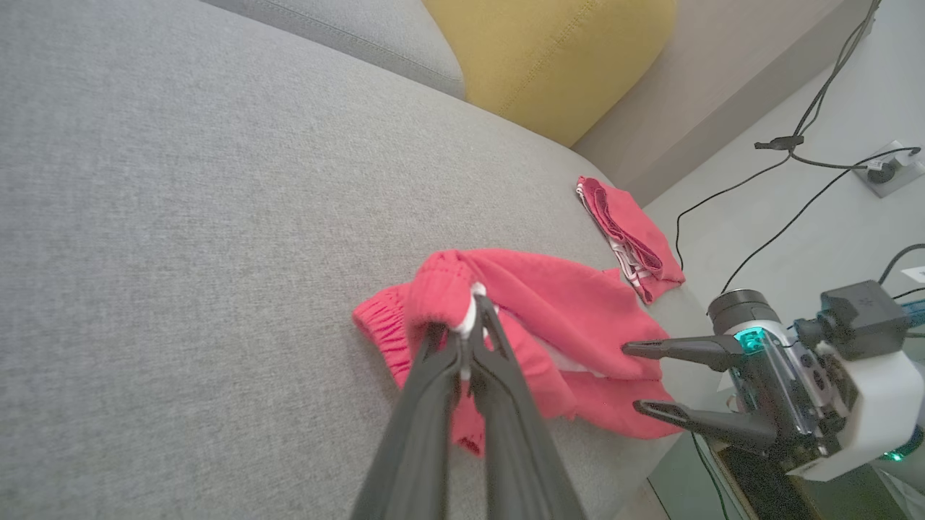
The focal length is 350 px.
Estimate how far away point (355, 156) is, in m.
0.253
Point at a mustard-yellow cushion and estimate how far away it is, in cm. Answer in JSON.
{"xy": [553, 55], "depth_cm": 62.5}
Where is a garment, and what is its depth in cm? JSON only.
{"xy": [640, 248], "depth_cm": 43.9}
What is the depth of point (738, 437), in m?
0.220
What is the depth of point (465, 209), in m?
0.299
